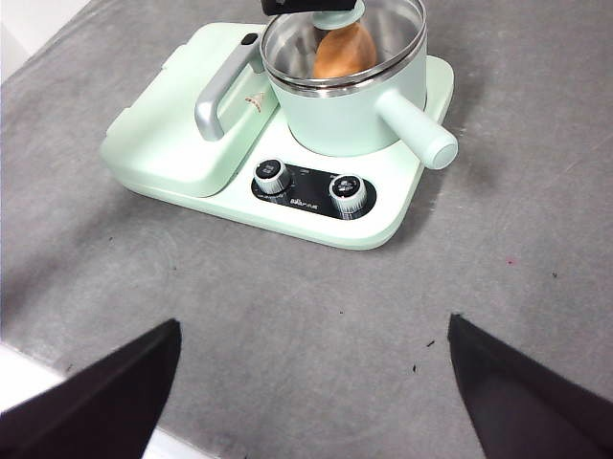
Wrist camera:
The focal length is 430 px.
the lid at <395, 23> vertical displacement from fingertip boresight, wrist camera = Up 11 cm.
the orange-brown potato left-right relation to gripper = Right.
the lid at <395, 23> forward separation from the jaw tips along the approach axis = 37 cm.
